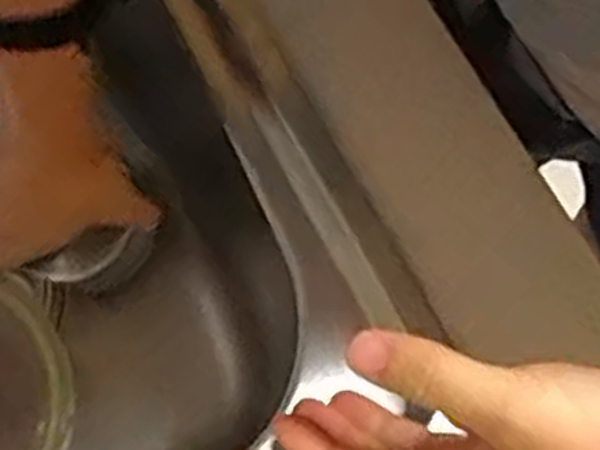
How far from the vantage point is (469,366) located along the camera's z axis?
29.2 cm

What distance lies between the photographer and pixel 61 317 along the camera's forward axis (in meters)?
0.644

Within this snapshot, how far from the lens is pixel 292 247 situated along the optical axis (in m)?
0.466

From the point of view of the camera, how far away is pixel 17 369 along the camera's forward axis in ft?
2.008
